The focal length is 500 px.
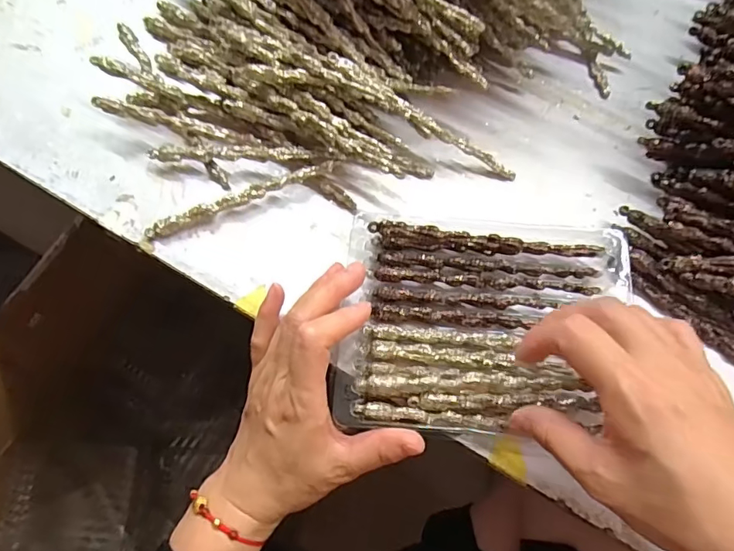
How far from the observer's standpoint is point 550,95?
39.7cm

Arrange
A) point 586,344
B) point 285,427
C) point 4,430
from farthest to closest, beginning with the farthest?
1. point 4,430
2. point 285,427
3. point 586,344

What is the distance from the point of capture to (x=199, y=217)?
1.157ft

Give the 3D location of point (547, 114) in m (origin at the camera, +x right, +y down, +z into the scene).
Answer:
(0.142, -0.126, 0.393)

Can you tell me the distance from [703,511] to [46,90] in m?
0.50

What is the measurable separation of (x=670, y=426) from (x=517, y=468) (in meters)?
0.11

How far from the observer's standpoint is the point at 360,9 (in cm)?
35.1

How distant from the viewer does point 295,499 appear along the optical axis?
0.974ft

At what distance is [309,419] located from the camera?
0.938 ft

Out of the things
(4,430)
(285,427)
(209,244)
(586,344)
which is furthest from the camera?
(4,430)

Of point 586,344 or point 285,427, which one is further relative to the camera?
point 285,427

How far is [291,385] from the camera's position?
0.29m

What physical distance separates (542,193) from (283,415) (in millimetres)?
244

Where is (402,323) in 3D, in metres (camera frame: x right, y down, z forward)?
(0.024, 0.032, 0.328)

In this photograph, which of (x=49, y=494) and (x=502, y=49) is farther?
(x=49, y=494)

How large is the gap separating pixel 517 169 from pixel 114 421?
2.142ft

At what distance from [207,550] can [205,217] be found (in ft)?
0.70

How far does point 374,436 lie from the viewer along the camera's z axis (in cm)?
28.4

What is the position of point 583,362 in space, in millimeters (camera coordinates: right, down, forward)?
(102, 41, 231)

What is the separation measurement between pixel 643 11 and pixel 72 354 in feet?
2.44

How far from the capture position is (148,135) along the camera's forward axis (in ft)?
1.25

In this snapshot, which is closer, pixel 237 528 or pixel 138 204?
pixel 237 528

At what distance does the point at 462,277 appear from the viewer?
0.33 m
